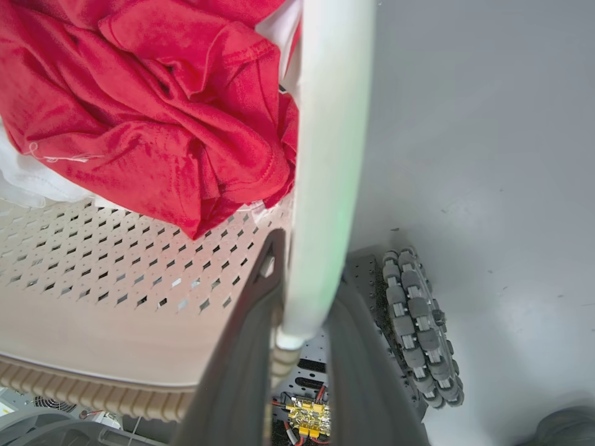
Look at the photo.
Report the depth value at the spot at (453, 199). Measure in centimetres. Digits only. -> 42.5
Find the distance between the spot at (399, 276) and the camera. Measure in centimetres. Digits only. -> 42.1
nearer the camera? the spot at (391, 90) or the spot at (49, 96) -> spot at (49, 96)
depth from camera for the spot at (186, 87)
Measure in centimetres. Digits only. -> 16.5
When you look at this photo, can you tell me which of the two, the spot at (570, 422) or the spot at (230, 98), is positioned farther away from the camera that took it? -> spot at (570, 422)
